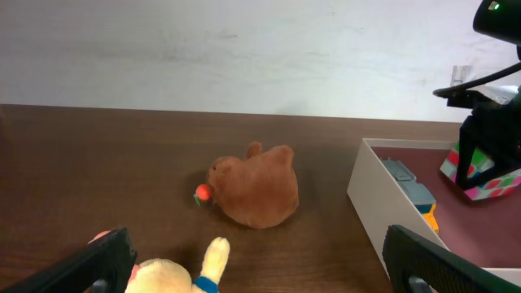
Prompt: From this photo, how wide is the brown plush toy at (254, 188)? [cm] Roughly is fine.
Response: Looks like 11cm.

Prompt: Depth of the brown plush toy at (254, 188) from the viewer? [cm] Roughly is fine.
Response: About 30cm from the camera.

